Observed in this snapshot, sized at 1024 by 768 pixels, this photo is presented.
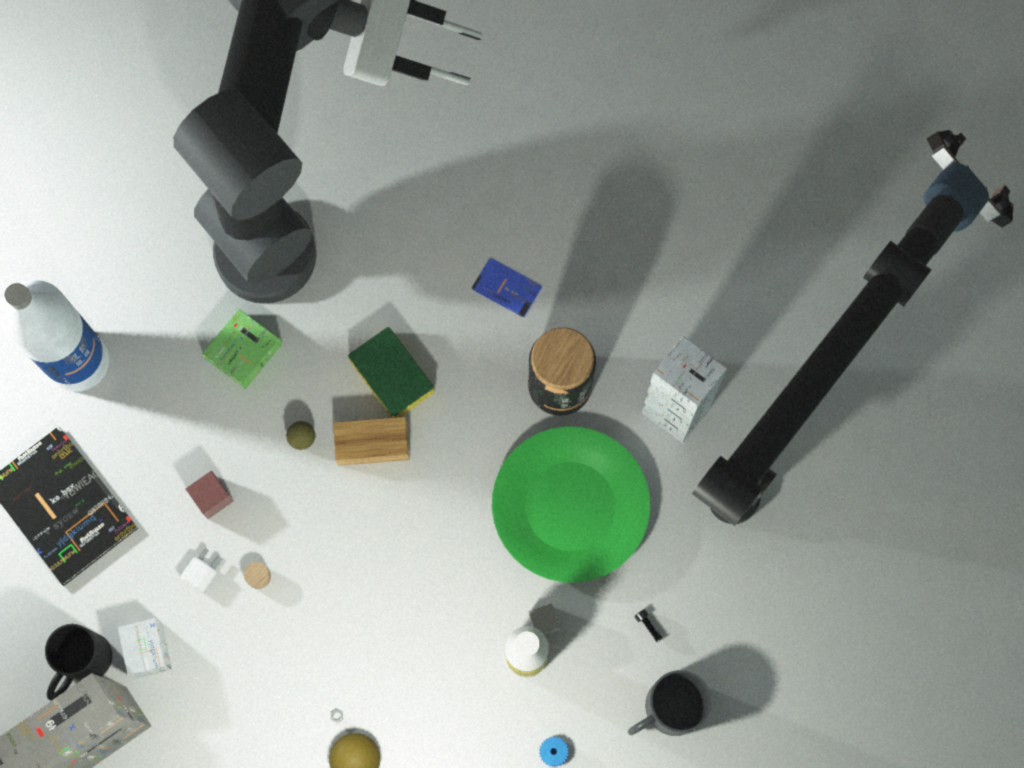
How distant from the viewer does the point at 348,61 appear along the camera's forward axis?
92.88 inches

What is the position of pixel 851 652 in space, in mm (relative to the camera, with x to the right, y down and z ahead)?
(453, 358, 2352)

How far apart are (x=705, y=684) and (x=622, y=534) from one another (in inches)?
9.50

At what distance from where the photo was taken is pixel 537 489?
2.404 meters

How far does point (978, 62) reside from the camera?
2565 mm

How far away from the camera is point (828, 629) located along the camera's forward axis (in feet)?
7.742

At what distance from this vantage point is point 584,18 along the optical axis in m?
2.584

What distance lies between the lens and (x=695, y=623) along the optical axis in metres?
2.362

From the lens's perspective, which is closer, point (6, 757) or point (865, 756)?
point (6, 757)

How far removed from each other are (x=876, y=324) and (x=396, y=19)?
0.805 m

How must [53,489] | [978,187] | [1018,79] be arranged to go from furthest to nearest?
[1018,79] → [53,489] → [978,187]

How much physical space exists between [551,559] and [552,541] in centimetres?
2.6

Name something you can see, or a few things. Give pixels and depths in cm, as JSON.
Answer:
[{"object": "box", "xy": [242, 348], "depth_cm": 242.9}, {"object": "card", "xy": [506, 287], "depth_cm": 248.0}]

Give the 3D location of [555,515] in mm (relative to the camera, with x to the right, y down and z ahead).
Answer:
(59, 179, 2395)

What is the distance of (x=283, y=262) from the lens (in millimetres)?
2381

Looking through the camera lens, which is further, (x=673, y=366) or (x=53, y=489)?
(x=53, y=489)

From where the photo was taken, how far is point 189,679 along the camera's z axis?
2346 mm

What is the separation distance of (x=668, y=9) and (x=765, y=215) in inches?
13.63
